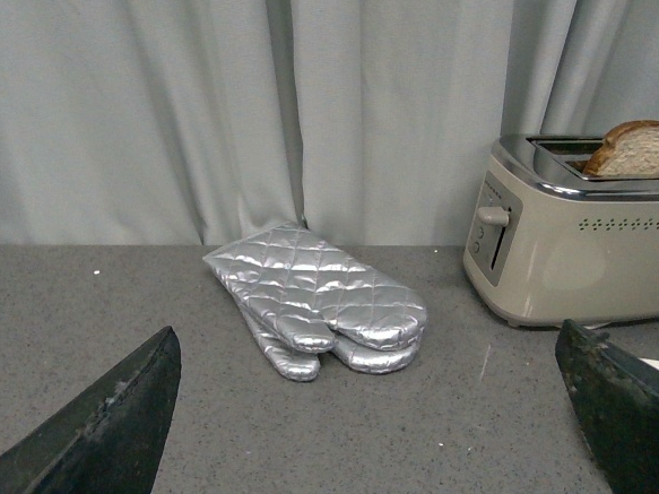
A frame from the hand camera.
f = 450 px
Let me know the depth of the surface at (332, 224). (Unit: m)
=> approx. 0.656m
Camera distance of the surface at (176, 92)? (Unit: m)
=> approx. 0.558m
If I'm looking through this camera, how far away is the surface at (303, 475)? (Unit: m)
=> approx. 0.366m
